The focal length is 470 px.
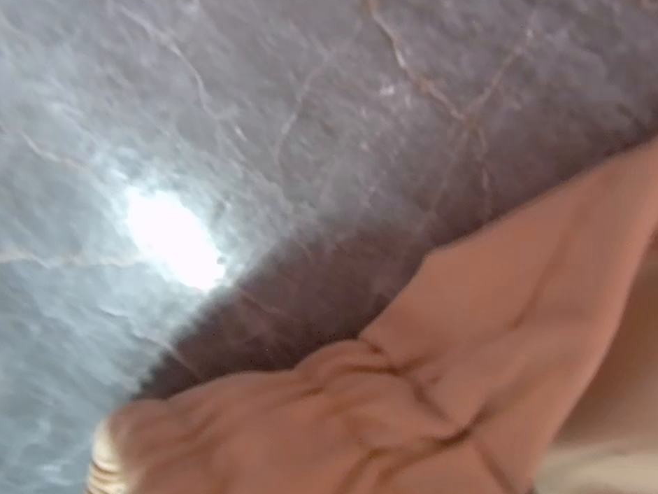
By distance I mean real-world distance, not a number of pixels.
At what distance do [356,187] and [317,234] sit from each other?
1.1cm

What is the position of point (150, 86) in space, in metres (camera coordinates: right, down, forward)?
(-0.030, -0.026, 0.082)

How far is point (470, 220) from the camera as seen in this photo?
8.3cm

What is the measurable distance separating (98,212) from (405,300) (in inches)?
2.34

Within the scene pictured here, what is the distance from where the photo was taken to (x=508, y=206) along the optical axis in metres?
0.081

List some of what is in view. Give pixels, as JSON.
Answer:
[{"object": "gathered waistband", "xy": [325, 462]}]

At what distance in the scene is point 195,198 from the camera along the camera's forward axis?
89 millimetres

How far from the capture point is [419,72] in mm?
74

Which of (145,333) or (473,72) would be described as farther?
(145,333)

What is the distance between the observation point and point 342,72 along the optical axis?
0.076 metres

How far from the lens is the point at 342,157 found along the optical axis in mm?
82

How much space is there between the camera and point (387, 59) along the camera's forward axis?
0.075m

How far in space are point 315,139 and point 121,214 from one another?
0.130ft

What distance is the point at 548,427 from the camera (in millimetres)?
71

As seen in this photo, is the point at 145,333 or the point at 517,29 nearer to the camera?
the point at 517,29

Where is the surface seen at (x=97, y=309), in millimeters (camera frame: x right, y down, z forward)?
(-45, 11, 101)

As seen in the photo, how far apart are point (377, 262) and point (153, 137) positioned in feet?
0.149
